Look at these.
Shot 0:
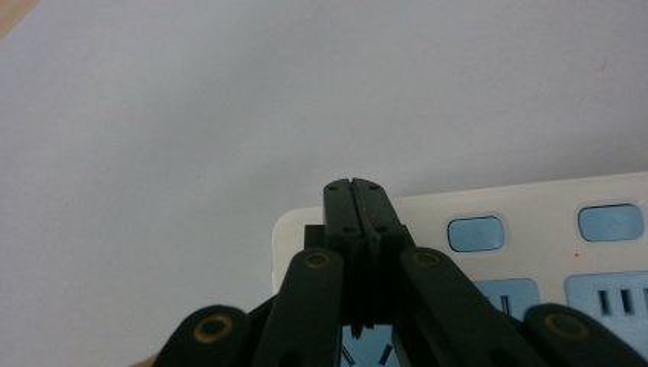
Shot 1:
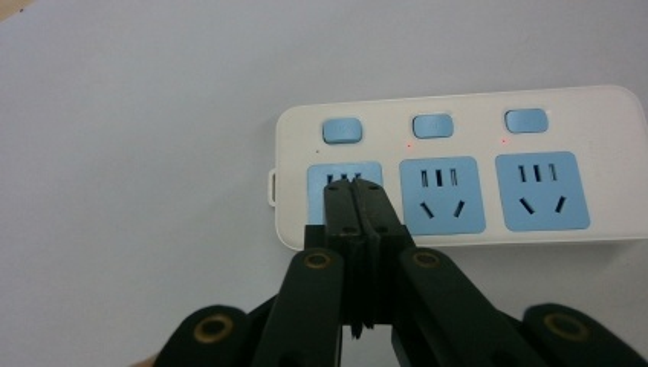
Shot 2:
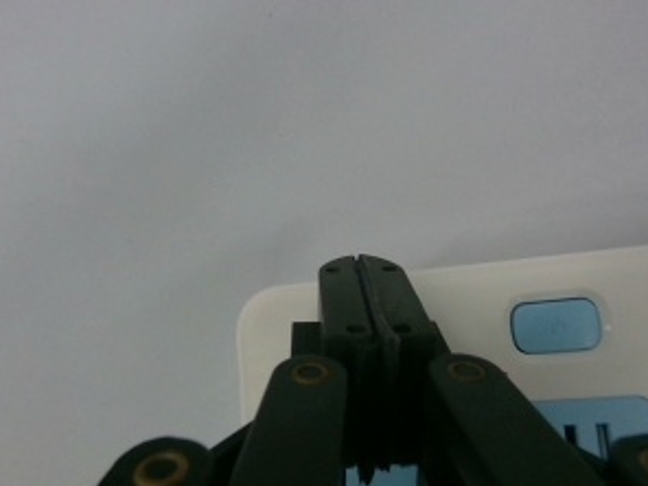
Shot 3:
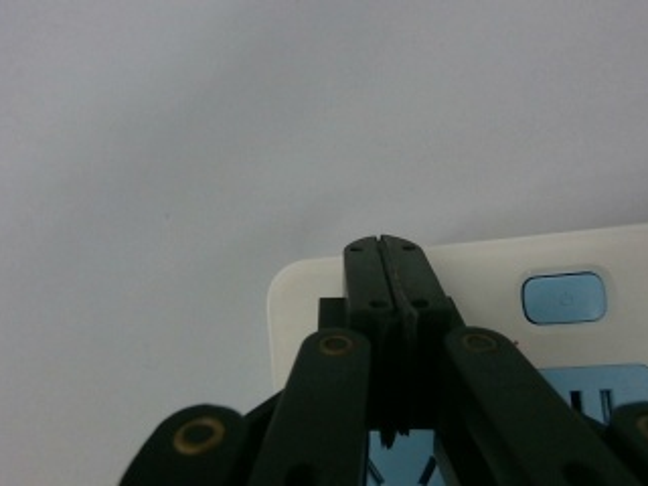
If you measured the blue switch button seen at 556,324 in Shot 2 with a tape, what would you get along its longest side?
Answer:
19 mm.
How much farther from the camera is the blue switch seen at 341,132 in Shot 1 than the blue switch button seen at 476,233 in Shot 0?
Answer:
42 mm.
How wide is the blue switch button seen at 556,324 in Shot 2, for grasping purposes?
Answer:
12 mm.
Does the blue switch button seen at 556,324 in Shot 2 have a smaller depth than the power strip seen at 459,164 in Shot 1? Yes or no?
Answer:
Yes.
